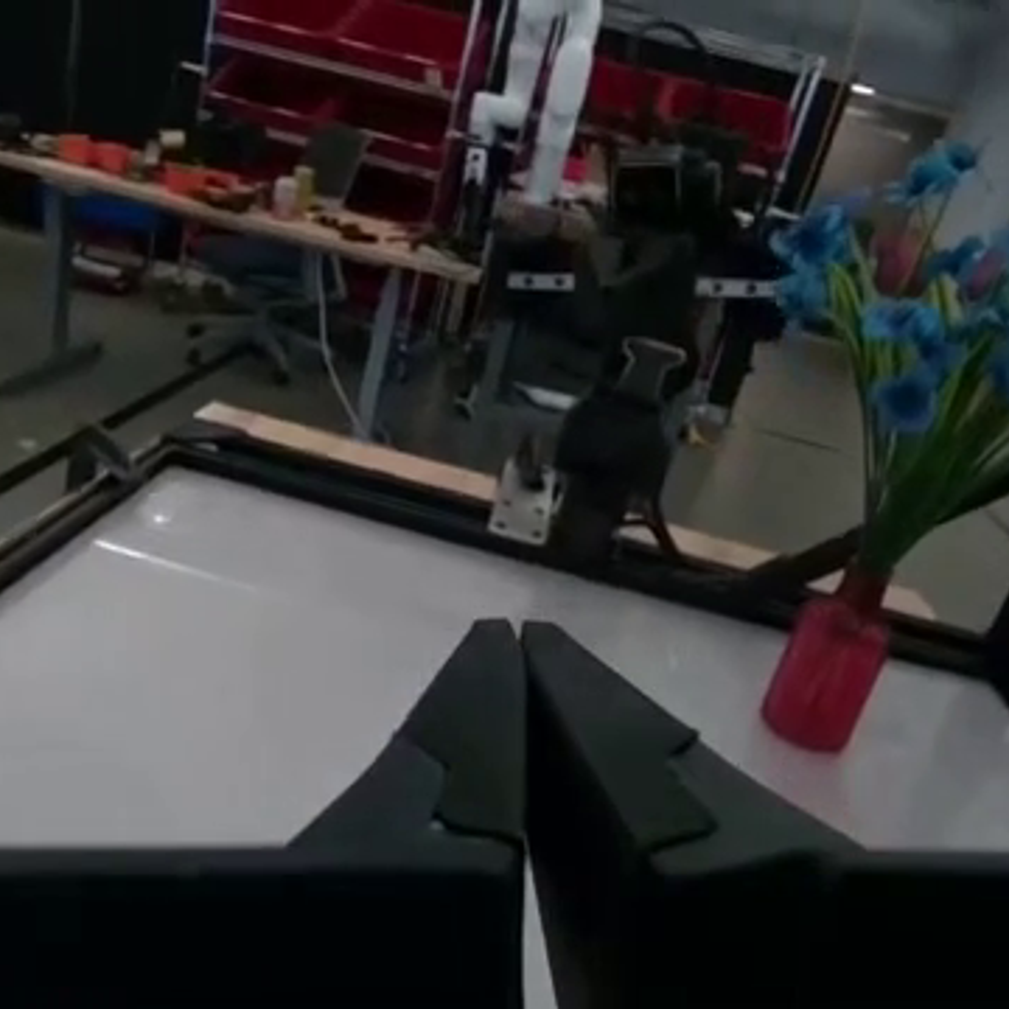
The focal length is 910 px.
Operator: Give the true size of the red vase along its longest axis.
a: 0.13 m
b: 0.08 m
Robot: a
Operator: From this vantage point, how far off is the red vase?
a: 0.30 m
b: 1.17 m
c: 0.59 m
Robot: c
